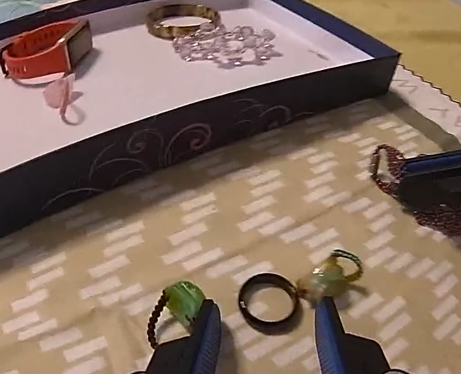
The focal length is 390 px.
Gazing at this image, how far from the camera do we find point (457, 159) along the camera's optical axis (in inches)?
5.95

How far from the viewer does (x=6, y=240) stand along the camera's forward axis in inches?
5.69

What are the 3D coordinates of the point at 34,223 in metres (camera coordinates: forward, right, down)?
(0.152, -0.086, 0.014)

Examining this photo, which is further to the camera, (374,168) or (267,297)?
(374,168)

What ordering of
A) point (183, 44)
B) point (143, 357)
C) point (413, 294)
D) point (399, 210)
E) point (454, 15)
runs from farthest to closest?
point (454, 15)
point (183, 44)
point (399, 210)
point (413, 294)
point (143, 357)

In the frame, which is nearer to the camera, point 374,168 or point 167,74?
point 374,168

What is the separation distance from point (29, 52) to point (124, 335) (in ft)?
0.769

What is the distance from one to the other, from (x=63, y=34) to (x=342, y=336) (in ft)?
0.939

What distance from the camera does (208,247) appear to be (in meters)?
0.151

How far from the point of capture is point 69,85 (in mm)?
213

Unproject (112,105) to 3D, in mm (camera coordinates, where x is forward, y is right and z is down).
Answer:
(214, -69, -48)

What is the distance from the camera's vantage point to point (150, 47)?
26.8 centimetres

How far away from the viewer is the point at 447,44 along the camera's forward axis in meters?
0.349

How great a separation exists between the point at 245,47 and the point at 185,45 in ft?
0.150

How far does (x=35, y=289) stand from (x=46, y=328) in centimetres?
1.8

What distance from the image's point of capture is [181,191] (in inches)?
6.76

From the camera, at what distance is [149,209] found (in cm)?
16.3

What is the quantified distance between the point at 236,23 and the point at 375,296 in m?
0.259

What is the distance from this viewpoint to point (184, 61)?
25.5 cm

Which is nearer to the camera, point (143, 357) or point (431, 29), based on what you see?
point (143, 357)

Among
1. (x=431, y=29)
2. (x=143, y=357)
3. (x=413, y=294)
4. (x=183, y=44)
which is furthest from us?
(x=431, y=29)

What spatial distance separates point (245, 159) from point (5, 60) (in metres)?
0.181

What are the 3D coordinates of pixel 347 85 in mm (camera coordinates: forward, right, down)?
(218, 69, -62)
